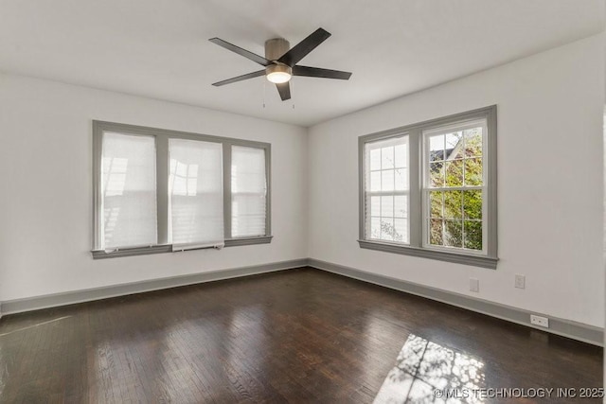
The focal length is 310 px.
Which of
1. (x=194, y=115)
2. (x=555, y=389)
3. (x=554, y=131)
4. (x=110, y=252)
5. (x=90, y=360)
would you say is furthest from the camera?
(x=194, y=115)

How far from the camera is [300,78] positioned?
3631mm

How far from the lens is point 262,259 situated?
5402 millimetres

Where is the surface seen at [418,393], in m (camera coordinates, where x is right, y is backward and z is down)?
(0.75, -1.99, 1.24)

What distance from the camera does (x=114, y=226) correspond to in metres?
4.04

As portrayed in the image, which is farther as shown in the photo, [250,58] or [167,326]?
[167,326]

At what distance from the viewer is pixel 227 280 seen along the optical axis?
488 centimetres

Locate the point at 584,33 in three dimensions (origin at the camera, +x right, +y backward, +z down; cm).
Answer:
(243, -264, -145)

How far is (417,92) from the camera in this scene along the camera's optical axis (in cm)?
408

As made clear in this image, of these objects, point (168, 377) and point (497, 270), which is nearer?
point (168, 377)

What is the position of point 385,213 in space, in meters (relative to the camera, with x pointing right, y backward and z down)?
(1.25, -4.62, 0.17)

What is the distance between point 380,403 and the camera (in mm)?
1897

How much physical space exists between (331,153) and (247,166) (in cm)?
150

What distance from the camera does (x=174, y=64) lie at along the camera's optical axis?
10.7 feet

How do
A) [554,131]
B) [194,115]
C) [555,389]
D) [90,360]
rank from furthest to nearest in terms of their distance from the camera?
1. [194,115]
2. [554,131]
3. [90,360]
4. [555,389]

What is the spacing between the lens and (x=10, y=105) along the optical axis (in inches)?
136

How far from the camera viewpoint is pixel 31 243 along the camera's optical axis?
3.55 m

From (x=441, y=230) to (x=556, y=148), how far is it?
4.86ft

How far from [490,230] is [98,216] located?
4.70 meters

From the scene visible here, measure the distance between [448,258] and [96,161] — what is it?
15.0 feet

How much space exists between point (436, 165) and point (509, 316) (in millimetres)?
1899

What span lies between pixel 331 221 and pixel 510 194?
2844mm

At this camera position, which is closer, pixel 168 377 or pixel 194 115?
pixel 168 377
